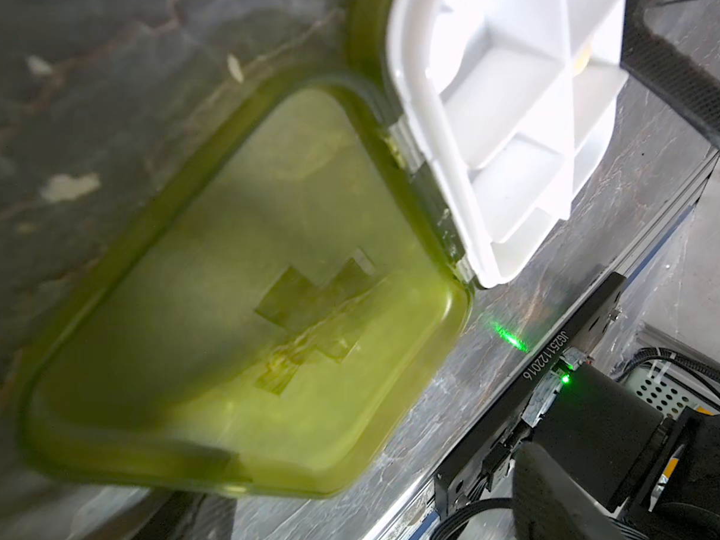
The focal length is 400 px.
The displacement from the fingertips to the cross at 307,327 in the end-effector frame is 1.5 cm left, 3.0 cm up and 1.3 cm forward.
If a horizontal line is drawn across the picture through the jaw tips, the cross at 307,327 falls above it.
